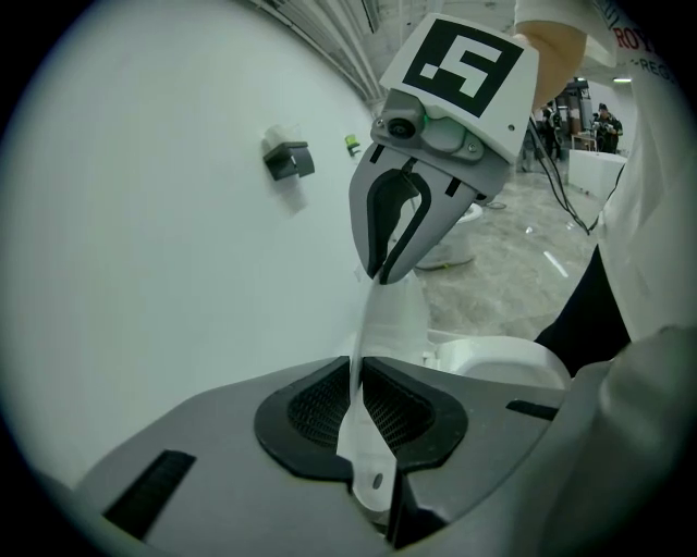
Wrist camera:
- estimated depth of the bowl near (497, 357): 34.6 centimeters
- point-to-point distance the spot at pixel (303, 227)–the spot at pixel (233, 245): 31.1 centimeters
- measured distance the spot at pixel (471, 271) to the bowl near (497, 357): 95.6 centimeters
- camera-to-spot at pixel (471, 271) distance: 111.4 centimeters
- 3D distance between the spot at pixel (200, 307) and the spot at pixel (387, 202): 40.8 centimeters
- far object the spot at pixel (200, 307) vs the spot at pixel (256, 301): The spot at pixel (256, 301)
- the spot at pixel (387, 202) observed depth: 14.8 centimeters
